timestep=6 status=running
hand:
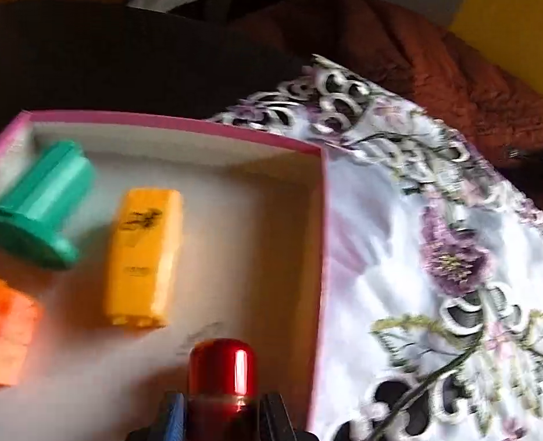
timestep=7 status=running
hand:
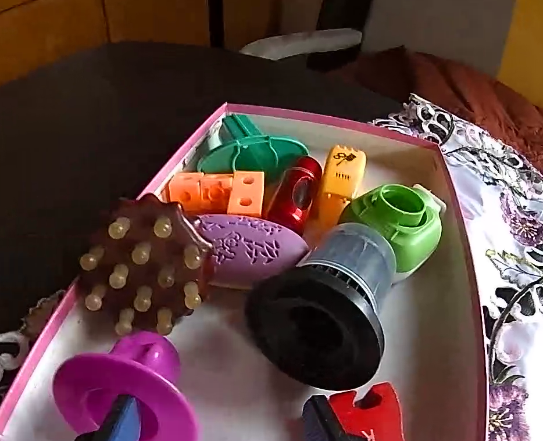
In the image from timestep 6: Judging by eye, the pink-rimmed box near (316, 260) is 154 mm from the camera.
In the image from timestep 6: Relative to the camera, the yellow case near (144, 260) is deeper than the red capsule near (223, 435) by 34 mm.
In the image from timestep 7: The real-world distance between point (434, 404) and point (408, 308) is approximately 56 mm.
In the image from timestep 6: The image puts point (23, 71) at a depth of 277 mm.
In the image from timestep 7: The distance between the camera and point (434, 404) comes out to 141 mm.
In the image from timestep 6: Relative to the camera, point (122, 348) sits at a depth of 135 mm.
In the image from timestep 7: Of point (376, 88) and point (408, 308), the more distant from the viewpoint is point (376, 88).
